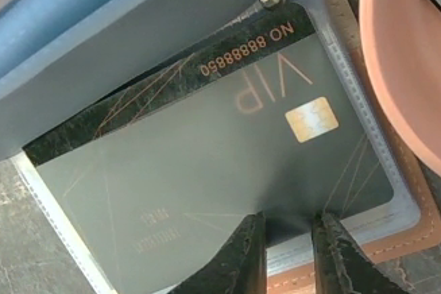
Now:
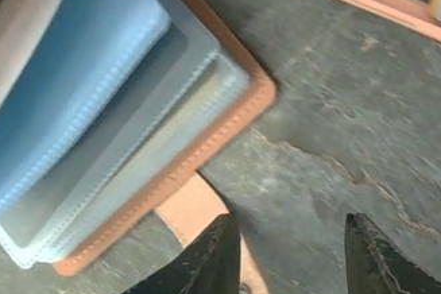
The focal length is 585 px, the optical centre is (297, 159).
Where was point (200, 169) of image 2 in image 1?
out of view
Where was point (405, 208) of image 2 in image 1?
out of view
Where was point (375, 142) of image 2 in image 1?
out of view
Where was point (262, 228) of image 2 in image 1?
out of view
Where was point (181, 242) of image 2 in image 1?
out of view
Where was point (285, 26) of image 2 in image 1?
out of view
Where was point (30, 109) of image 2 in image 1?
out of view
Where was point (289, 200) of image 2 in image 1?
out of view
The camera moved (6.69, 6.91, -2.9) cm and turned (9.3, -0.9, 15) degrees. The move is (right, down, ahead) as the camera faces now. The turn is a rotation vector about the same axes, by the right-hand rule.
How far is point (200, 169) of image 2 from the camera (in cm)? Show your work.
Same point in image 1: out of view, so can't triangulate
Depth by eye ≈ 19.7 cm
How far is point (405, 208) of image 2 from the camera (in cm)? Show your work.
Same point in image 1: out of view, so can't triangulate
Depth by eye ≈ 19.2 cm
